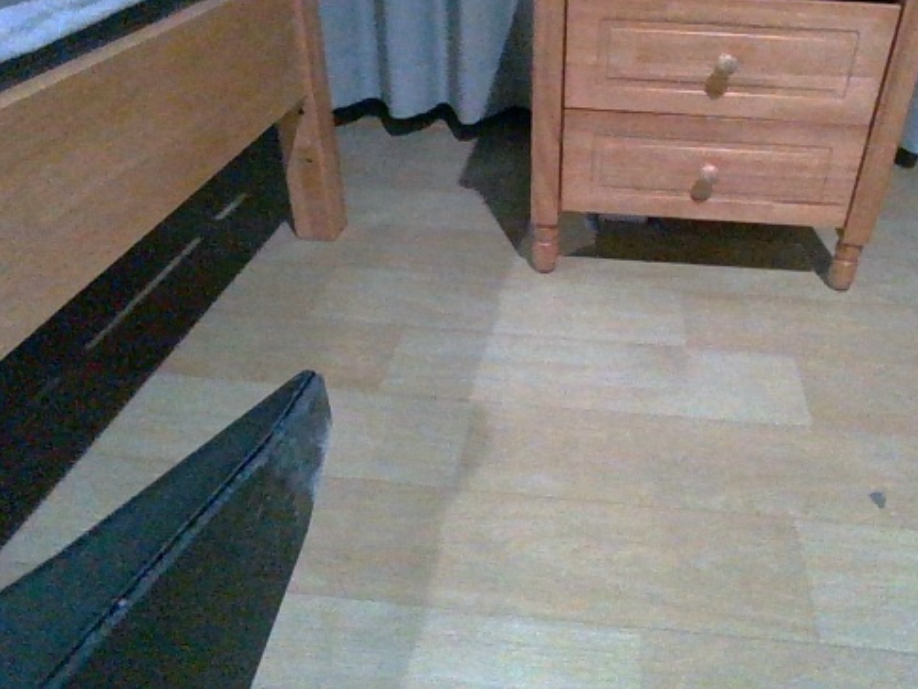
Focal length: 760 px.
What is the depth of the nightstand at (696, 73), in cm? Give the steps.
Real size ~ 43.3 cm
Endpoints: (534, 63), (913, 87)
Size in the image = sqrt((913 - 534)**2 + (87 - 63)**2) = 380 px
Depth = focal length * real size / size in the image = 760 * 43.3 / 380 = 86.6 cm
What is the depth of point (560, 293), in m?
1.012
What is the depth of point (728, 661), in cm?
58.1
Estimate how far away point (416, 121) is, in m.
1.485
